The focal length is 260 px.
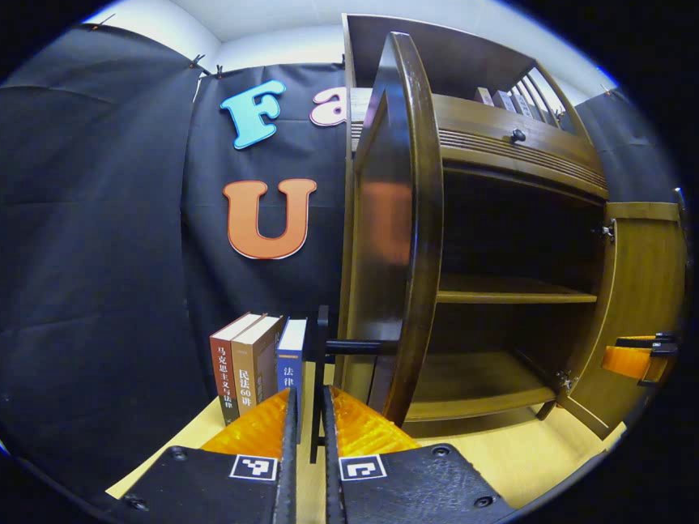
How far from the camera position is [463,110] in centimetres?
32.4

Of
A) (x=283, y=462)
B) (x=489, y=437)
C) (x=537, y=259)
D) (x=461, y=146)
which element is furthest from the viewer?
(x=537, y=259)

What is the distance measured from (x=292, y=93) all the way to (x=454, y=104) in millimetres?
711

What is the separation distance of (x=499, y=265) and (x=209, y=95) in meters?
1.20

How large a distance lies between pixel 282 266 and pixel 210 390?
2.158 ft

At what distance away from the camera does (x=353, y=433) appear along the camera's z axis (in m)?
0.08

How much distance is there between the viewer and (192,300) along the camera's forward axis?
2.518 feet

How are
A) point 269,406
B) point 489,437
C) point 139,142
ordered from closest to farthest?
point 269,406, point 489,437, point 139,142

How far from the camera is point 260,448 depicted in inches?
2.57

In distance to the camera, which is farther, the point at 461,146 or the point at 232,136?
the point at 232,136

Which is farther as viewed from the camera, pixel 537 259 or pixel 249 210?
pixel 249 210

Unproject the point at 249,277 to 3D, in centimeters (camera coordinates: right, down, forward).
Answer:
(-32.9, 5.6, 80.4)

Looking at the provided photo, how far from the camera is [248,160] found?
2.529 ft

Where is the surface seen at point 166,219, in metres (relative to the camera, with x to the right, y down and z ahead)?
(-0.530, -0.151, 0.614)

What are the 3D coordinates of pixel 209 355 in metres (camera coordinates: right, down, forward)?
(-0.519, 0.401, 0.809)

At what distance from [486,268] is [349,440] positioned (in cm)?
69.9

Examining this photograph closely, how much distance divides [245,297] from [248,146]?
23.37 inches

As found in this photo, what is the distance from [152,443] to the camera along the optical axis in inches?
19.67

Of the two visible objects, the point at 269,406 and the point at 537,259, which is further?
the point at 537,259

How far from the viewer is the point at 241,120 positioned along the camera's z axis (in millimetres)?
738

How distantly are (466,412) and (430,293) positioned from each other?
18.70 inches

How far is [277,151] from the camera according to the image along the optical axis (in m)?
0.78

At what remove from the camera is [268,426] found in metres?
0.08
